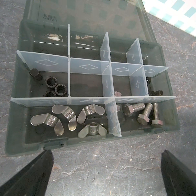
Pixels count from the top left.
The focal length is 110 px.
Question: How far sideways must you move the gripper to be aligned with the box seen at (90, 141), in mm? Answer in JSON. Positive means right.
Answer: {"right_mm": -21}

Question: how much further does the gripper need to advance to be level with the box seen at (90, 141)
Give it in mm. Answer in JSON.
Answer: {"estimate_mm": 59}

